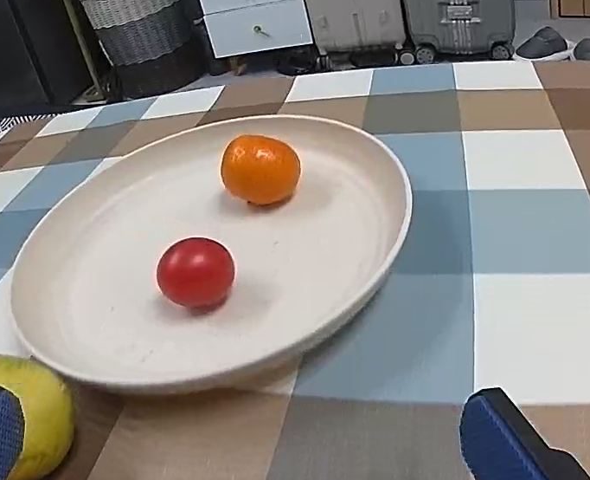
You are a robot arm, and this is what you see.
What is the distance between the camera and the yellow-green fruit at 36,411, in centimeters? Roughly is fine.
Answer:
17 cm
The red tomato at 194,273 is how far from the camera, in centimeters? Roughly is fine.
Answer:
23 cm
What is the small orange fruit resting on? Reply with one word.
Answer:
Plate
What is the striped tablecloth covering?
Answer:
The cloth is checkered, not striped; it covers a table.
Tell me how far it is between the yellow-green fruit at 36,411 and the red tomato at 194,273. (Unit: centimeters) Roughly is fine.
Answer:
9 cm
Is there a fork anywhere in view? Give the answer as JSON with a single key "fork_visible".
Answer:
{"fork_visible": false}
